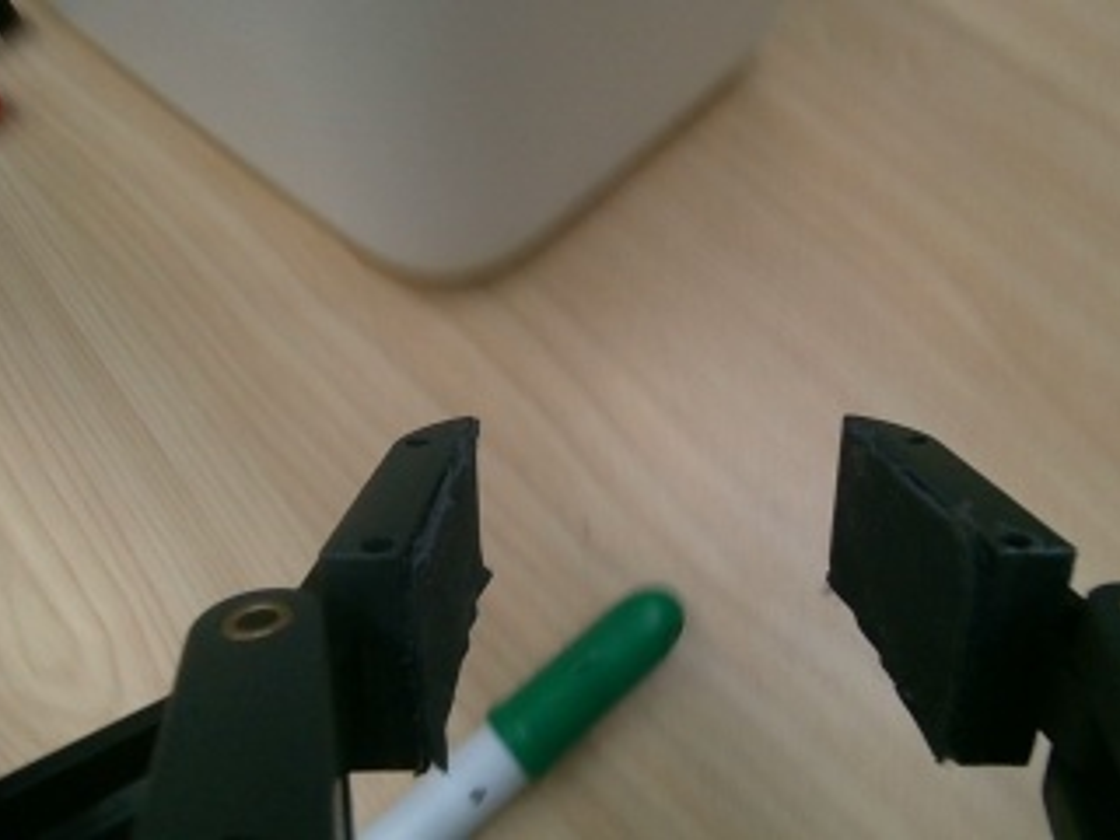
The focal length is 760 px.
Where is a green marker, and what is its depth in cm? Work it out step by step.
Position in the image: (596, 670)
Opposite edges: (506, 702), (559, 758)
Span in pixels = √((559 - 506)² + (758 - 702)²) = 77 px
Real span ≈ 1.6 cm
Distance from the camera = focal length × real span / span in pixels = 760 × 1.6 / 77 = 15.8 cm
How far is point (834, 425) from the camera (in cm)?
20.1
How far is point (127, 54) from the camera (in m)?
0.214
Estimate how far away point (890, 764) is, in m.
0.166
